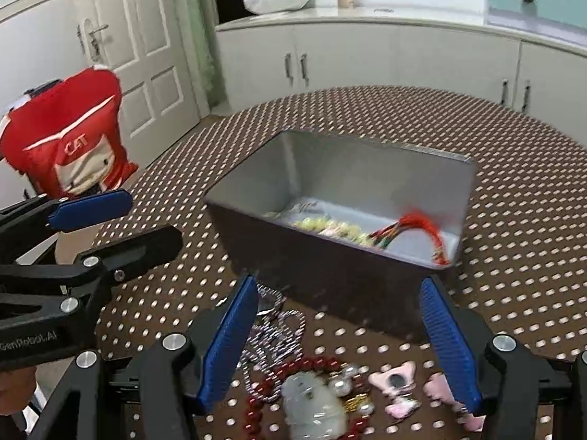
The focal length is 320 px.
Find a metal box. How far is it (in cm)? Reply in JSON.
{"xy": [339, 192], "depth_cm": 24.9}
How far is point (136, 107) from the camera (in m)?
1.613
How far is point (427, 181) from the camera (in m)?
0.209
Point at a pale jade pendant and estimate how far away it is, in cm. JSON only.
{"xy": [312, 412], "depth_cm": 13.1}
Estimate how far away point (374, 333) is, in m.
0.172
